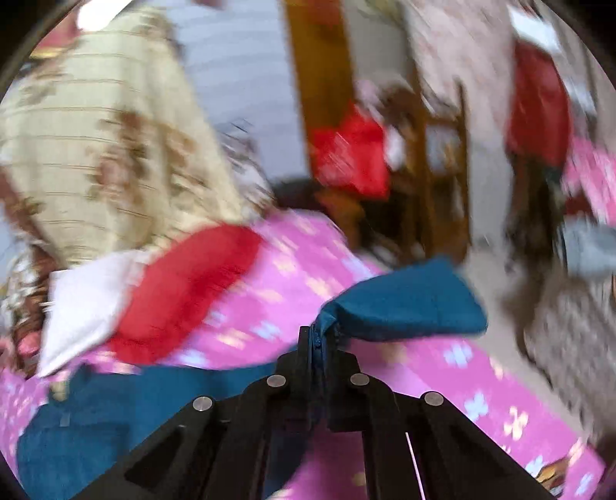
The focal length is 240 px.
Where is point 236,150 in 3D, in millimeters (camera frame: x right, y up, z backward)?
(-285, 477, -811)

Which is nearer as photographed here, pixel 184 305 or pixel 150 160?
pixel 184 305

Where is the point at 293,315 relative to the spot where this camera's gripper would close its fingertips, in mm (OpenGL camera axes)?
(-28, -34, -261)

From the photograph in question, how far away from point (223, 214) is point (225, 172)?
0.125 meters

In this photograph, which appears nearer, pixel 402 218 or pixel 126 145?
pixel 126 145

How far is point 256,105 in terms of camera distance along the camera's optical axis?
76.2 centimetres

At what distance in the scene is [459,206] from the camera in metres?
0.970

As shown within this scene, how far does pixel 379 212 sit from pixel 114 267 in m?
0.964

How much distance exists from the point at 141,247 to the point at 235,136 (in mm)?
540

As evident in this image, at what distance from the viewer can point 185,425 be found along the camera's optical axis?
0.173 feet

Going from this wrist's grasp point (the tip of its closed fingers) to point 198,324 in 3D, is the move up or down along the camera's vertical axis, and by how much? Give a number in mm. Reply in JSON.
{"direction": "down", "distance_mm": 56}

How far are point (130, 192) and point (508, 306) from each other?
157.7cm

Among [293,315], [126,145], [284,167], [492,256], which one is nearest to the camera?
[293,315]

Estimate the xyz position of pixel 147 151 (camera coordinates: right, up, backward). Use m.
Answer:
(-0.508, 0.380, -0.544)

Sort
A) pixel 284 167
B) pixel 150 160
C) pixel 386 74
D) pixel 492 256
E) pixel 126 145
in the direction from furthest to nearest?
pixel 492 256
pixel 284 167
pixel 386 74
pixel 150 160
pixel 126 145

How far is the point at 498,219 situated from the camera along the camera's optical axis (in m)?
1.062

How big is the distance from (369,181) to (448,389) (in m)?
0.704

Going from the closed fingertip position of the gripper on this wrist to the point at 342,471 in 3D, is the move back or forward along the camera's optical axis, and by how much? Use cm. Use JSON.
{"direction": "forward", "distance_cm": 6.5}

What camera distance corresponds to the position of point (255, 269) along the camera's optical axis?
0.488 m

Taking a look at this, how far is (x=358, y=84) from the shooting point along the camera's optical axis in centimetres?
76.2

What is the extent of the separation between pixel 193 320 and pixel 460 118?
1.156 meters

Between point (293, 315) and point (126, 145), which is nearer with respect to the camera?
point (293, 315)

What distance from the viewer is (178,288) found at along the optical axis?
0.400 m

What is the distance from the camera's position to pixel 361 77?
0.816m

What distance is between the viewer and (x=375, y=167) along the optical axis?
2.510 feet

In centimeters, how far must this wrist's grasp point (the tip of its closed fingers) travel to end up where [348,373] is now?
4.7

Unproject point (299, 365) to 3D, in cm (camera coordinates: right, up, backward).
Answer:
(-0.4, -3.6, -8.8)
